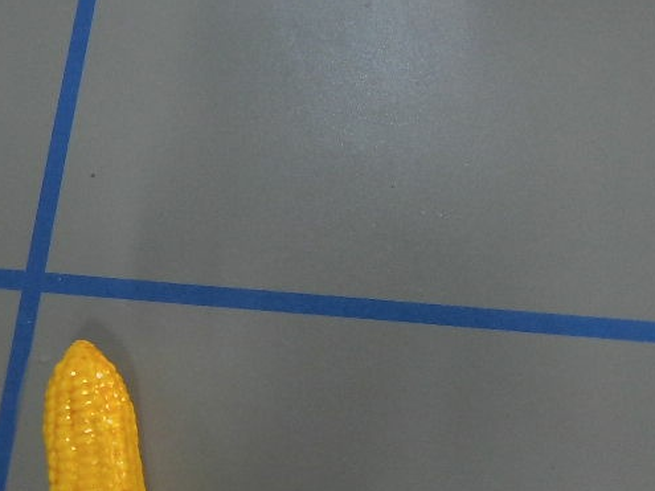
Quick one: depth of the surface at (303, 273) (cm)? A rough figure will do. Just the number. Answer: 31
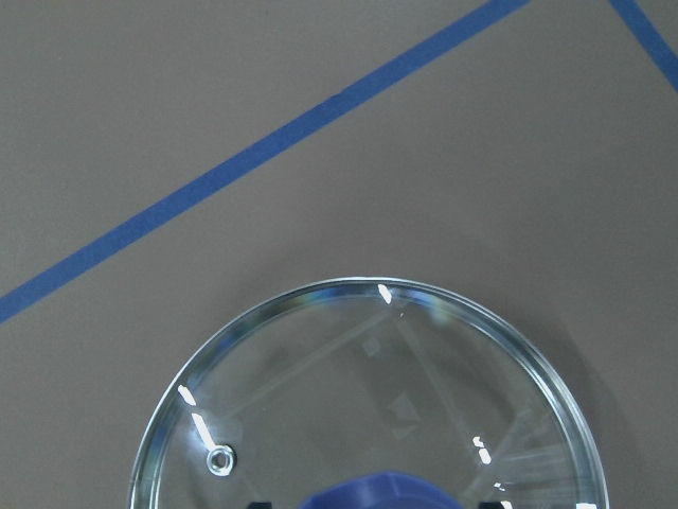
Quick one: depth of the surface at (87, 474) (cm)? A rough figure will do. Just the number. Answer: 21
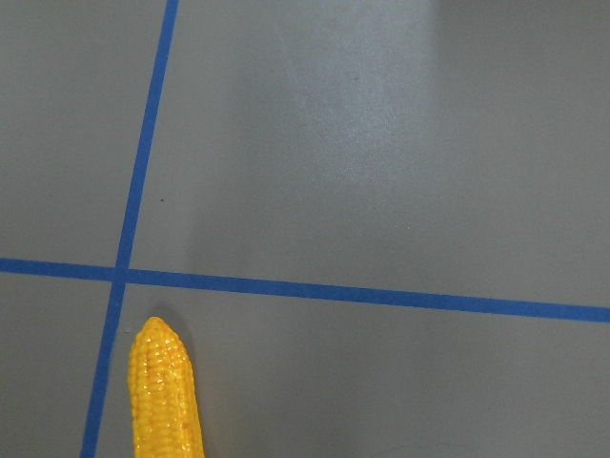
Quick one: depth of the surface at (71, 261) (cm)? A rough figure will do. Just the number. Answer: 32
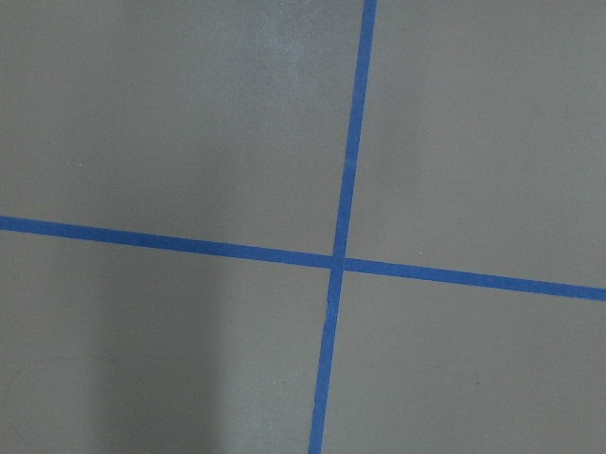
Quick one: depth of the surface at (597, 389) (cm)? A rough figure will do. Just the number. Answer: 35
